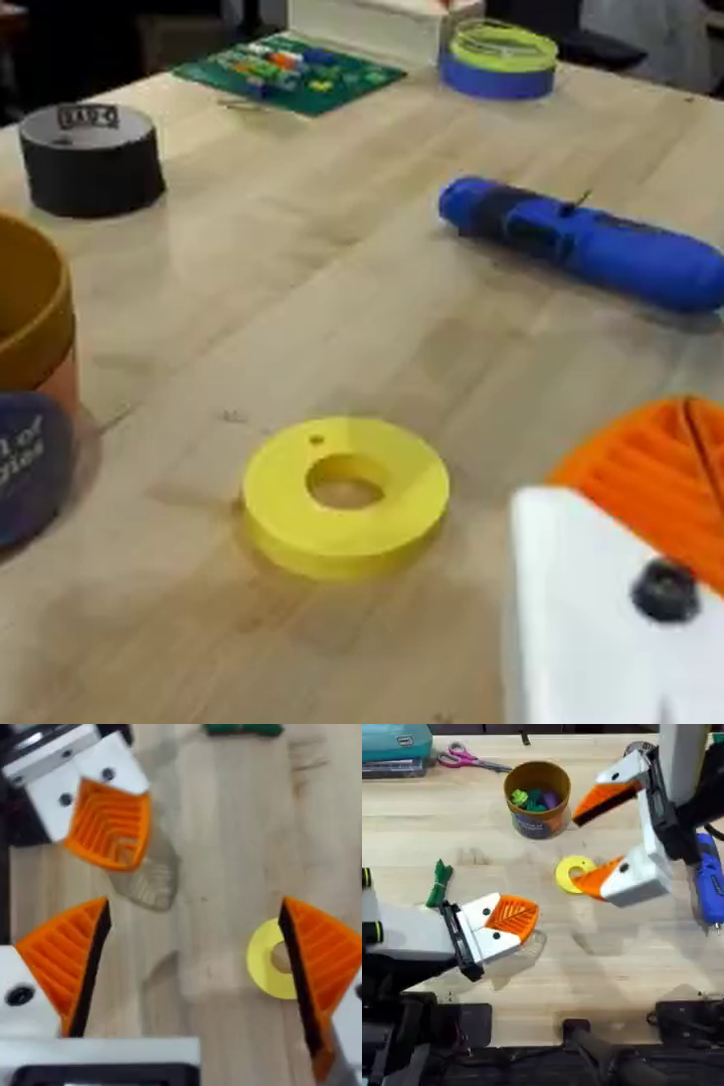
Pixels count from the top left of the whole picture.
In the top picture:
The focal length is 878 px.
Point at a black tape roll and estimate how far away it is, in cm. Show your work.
Location: (92, 155)
Edge pixels: (25, 169), (158, 148)
Span in pixels = √((158 − 25)² + (169 − 148)²) = 135 px
Real span ≈ 8.5 cm
Depth = focal length × real span / span in pixels = 878 × 8.5 / 135 = 55.3 cm
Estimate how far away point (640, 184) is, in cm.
73.2
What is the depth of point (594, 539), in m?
0.117
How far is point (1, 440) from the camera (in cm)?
31.6
